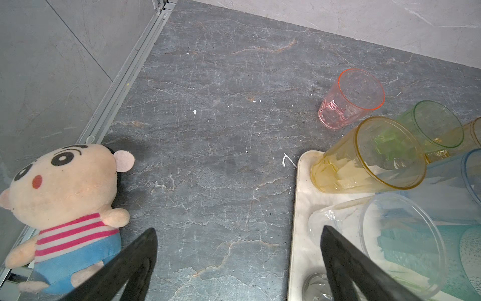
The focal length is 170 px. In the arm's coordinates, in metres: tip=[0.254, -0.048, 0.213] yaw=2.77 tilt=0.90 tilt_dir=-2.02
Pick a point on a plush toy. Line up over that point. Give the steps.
Plush toy: at (59, 196)
Where the gripper would land: (229, 230)
Error right in the picture: about -0.206 m
Error up in the picture: about 0.038 m
Picture right, in the arm's axes = (cos(yaw), sin(yaw)) = (cos(2.77), sin(2.77)) = (-0.932, 0.363)
Picture up, in the arm's axes = (-sin(yaw), cos(yaw)) = (-0.363, -0.932)
Move = error right * picture right + error up * picture up = -0.206 * (-0.932, 0.363) + 0.038 * (-0.363, -0.932) = (0.178, -0.110) m
Goal = tip + move = (0.254, -0.048) + (0.178, -0.110) = (0.432, -0.158) m
Length of the move = sqrt(0.178^2 + (-0.110)^2) = 0.209 m
Already lined up (within 0.02 m)? 0.209 >= 0.02, so no
